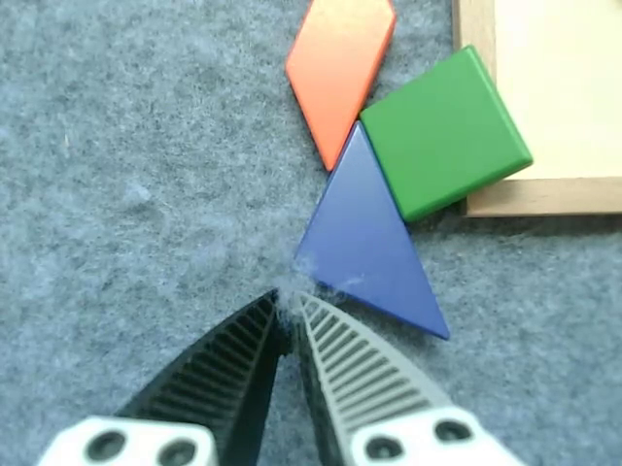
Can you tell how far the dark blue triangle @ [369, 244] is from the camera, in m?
About 0.120 m from the camera.
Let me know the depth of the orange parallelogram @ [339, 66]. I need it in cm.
Estimated at 12.6 cm.
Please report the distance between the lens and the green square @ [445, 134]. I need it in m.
The depth is 0.116 m.
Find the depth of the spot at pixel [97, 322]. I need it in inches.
5.4 in or so.
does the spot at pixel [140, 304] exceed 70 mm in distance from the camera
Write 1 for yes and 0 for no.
1
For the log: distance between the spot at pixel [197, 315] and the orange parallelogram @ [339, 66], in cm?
About 8.5 cm, straight-line.
